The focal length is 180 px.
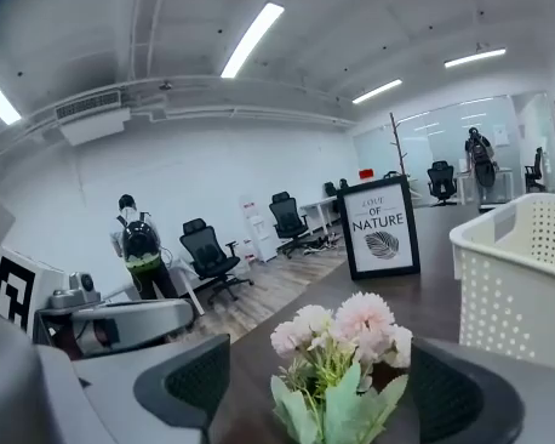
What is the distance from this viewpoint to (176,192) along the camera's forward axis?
3156 mm

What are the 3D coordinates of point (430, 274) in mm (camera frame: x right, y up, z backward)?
(297, -96, -270)

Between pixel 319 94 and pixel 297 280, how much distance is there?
419.5cm

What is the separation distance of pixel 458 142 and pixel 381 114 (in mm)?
2196

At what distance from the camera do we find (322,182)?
4.703 meters

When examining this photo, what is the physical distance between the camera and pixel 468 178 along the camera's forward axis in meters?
2.340

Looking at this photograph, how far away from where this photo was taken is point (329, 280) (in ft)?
1.354

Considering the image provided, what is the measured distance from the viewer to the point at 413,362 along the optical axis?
4.9 cm

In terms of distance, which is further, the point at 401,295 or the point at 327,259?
the point at 327,259

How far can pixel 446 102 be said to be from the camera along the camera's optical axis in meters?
2.824

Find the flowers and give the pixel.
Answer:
(339, 351)

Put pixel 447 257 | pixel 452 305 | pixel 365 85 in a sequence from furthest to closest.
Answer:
1. pixel 365 85
2. pixel 447 257
3. pixel 452 305

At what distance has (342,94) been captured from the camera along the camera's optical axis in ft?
14.691

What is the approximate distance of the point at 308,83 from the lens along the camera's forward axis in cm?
400.3

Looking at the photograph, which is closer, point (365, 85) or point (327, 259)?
point (327, 259)

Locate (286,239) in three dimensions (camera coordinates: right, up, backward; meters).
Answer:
(0.188, -0.374, -3.963)

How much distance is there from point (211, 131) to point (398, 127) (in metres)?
4.403

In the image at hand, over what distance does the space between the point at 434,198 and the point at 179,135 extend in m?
5.596
